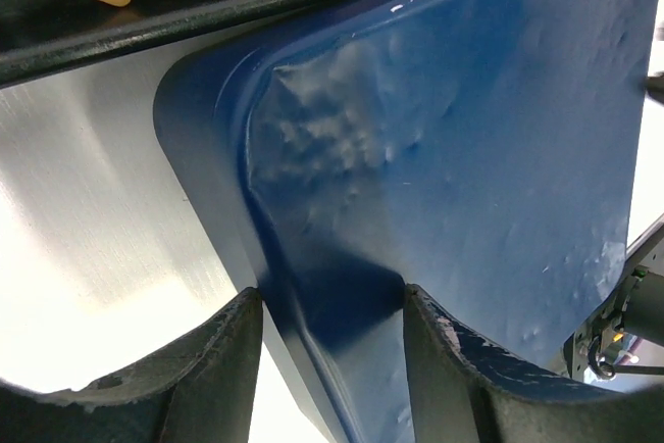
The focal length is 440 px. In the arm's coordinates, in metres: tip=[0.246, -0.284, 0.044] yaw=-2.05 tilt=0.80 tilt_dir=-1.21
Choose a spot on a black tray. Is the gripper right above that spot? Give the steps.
Black tray: at (24, 35)
Where the gripper would land: (330, 293)
Offset right in the image ~ -0.072 m
Offset up in the image ~ 0.080 m
Image right, in the arm's axes = (cos(yaw), sin(yaw)) = (cos(-2.05), sin(-2.05)) = (-0.461, -0.887)
Image up, in the arm's axes = (-sin(yaw), cos(yaw)) = (0.887, -0.461)
Move = offset right * image right + offset up * image up = -0.072 * (-0.461, -0.887) + 0.080 * (0.887, -0.461) = (0.104, 0.027) m
New position = tip + move = (0.246, -0.284) + (0.104, 0.027) = (0.350, -0.257) m
Length of the move = sqrt(0.104**2 + 0.027**2) = 0.107 m
Lined up (within 0.02 m)? 0.107 >= 0.02, so no
